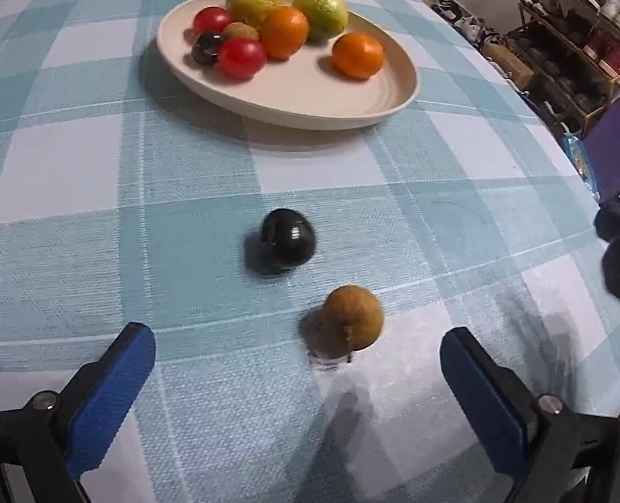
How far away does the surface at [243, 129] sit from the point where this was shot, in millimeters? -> Roughly 231 mm.
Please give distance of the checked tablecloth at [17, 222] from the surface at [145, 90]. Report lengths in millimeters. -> Roughly 139 mm.
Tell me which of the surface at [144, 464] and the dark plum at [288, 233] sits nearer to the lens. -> The surface at [144, 464].
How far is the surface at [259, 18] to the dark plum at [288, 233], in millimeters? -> Roughly 221 mm.
